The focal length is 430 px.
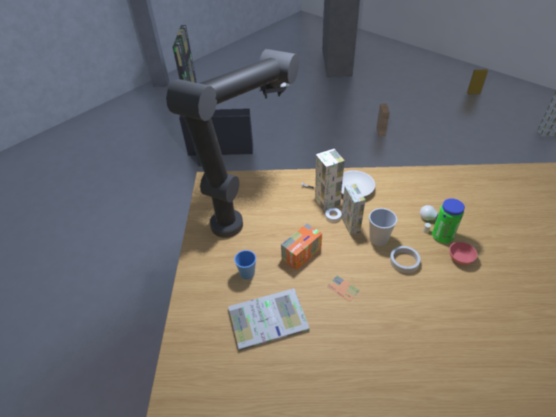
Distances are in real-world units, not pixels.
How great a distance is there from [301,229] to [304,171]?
38.5cm

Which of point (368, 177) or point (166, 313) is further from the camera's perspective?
point (166, 313)

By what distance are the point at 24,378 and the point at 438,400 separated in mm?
1872

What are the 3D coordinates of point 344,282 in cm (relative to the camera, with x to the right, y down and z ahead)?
(20.7, 23.1, 132.8)

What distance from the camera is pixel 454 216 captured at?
1.328m

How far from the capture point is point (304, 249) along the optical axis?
1.340 m

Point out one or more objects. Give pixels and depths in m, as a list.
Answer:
- book (267, 319): 1.236 m
- cup (381, 220): 1.431 m
- box (352, 208): 1.380 m

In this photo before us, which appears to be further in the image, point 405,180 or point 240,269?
point 405,180

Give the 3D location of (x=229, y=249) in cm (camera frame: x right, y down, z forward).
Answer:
(-16.3, 14.0, 143.8)

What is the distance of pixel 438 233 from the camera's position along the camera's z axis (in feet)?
4.595

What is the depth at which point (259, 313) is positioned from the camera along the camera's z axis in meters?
1.251

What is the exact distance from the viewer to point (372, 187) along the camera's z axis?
5.204 ft

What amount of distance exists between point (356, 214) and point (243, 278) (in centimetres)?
42.3

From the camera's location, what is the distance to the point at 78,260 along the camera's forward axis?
8.154 ft

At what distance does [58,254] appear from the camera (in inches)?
99.23

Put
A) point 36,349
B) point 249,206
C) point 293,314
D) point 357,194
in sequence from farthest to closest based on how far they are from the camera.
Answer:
point 36,349 > point 249,206 > point 357,194 > point 293,314

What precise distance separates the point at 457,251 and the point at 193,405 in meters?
0.932

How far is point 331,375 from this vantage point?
1.125m
